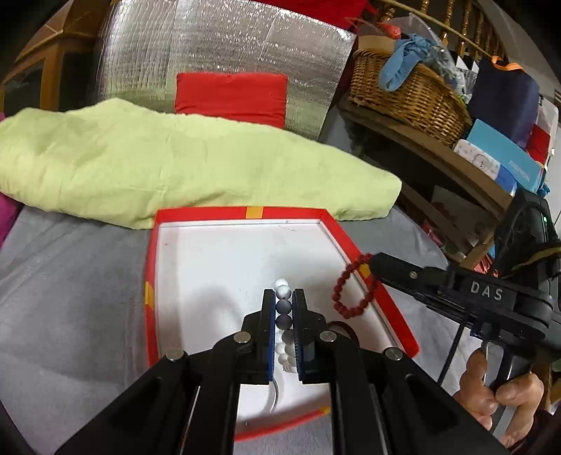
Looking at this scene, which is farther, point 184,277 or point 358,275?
point 358,275

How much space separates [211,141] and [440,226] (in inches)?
30.27

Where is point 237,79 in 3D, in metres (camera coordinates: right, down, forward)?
(-0.149, -0.568, 0.590)

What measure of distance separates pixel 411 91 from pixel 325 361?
709 mm

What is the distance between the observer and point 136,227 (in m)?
0.254

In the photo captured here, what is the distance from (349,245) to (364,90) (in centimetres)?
59.5

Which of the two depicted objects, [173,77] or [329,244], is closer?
[329,244]

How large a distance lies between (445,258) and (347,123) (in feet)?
2.514

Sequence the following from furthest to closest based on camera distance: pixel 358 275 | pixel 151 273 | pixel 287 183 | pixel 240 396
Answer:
pixel 287 183 > pixel 358 275 > pixel 151 273 > pixel 240 396

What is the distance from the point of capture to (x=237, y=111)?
62.9 cm

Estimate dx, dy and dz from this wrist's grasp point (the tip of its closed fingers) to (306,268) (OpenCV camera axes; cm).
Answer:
(3.6, 0.2, 14.8)

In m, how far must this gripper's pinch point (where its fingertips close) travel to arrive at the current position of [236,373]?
0.070

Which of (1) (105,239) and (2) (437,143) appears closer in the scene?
(1) (105,239)

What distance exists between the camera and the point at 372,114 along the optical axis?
24.52 inches

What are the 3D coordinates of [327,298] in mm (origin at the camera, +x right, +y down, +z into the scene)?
(57, 70, 248)

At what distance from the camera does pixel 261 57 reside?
1.923 feet

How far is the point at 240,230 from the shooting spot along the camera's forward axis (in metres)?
0.297

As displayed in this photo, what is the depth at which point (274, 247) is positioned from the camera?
29.1cm

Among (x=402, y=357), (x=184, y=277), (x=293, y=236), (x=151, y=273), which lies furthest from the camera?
(x=293, y=236)

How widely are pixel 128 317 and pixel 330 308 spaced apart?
0.224m

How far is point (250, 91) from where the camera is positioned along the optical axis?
2.030ft

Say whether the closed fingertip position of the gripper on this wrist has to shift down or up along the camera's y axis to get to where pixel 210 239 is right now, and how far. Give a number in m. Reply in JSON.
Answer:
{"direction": "up", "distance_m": 0.036}

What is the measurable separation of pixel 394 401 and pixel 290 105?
0.920 meters

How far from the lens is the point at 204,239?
26.9 centimetres

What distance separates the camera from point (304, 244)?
0.312m

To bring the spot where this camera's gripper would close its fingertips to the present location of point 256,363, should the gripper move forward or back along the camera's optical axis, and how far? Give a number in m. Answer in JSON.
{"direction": "back", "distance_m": 0.060}

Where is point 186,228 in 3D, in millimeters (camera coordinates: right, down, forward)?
(-127, -16, 274)
